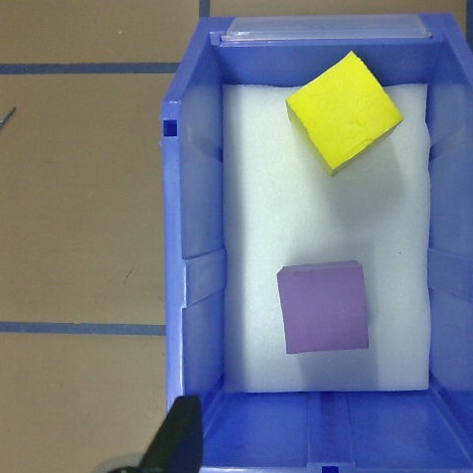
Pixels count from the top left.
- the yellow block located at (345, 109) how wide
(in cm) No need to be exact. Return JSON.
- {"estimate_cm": 6}
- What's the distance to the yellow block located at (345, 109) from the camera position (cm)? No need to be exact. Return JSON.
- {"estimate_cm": 32}
